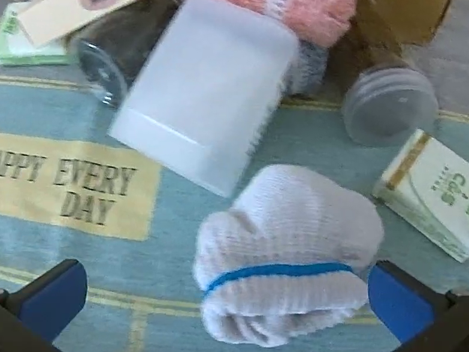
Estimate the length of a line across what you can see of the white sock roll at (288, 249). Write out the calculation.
True size ≈ 7.5 cm
Opposite edges: (276, 346), (299, 166)
Apparent size = sqrt((299 - 276)^2 + (346 - 166)^2) = 181 px
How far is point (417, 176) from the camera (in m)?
0.21
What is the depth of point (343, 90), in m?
0.24
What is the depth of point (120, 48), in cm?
22.3
